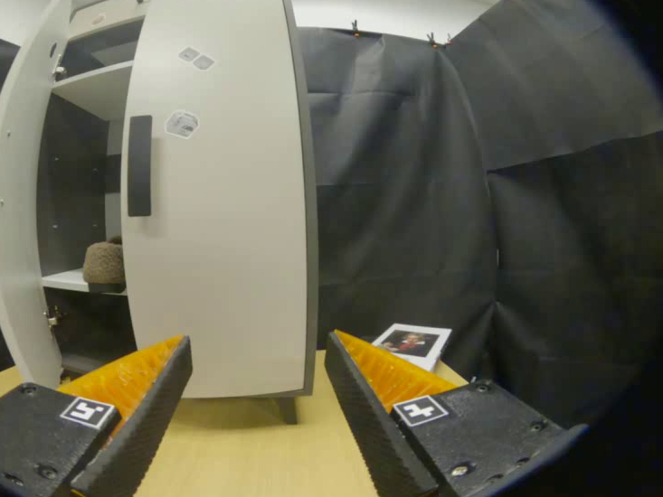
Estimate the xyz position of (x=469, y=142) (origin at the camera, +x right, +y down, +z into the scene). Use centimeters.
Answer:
(55.2, -42.1, 93.9)

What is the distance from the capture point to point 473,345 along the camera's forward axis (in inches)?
41.57

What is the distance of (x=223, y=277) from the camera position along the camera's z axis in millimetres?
359

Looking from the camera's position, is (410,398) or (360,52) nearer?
(410,398)

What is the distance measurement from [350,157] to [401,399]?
0.875 metres

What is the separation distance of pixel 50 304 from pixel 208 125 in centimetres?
48.2

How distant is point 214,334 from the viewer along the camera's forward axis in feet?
1.175

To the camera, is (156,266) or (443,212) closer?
(156,266)

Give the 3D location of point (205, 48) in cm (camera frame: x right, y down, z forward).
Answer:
(-16.7, -34.8, 30.9)

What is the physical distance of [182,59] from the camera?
298mm

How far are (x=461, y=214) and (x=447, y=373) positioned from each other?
2.001ft

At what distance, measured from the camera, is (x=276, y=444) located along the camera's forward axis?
0.382 m

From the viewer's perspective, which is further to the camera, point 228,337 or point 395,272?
point 395,272

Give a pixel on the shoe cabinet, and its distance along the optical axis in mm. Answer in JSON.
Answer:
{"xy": [97, 88], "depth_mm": 348}

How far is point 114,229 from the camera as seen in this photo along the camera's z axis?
22.69 inches

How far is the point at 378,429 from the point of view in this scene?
0.078 m

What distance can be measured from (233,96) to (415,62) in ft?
3.153

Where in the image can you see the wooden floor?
(233,472)

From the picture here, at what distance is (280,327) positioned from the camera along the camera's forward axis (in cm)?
39.2
